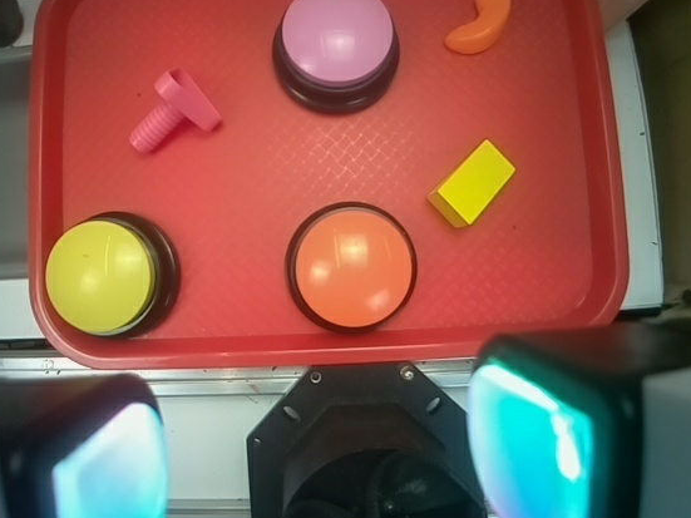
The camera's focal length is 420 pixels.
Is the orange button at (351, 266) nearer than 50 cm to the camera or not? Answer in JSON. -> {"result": true}
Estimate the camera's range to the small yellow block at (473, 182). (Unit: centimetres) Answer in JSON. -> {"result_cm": 27.3}
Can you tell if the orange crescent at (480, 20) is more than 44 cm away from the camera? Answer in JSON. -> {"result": false}
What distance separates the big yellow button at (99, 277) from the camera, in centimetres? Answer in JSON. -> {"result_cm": 24.0}
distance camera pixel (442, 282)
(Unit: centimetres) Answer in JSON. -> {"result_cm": 29.1}
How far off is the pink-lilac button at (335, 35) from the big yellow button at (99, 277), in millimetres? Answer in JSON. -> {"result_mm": 210}
